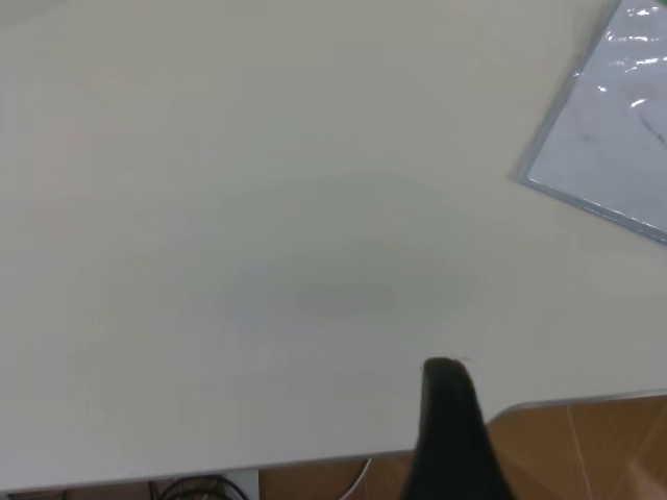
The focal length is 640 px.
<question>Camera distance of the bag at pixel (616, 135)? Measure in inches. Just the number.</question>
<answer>21.3</answer>
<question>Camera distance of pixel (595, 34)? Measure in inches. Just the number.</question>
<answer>23.1</answer>
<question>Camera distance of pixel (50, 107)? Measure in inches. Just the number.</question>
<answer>23.1</answer>
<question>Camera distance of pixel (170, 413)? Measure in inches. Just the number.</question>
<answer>18.1</answer>
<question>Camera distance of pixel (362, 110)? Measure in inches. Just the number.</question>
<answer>22.5</answer>
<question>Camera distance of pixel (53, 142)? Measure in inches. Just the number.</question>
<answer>22.5</answer>
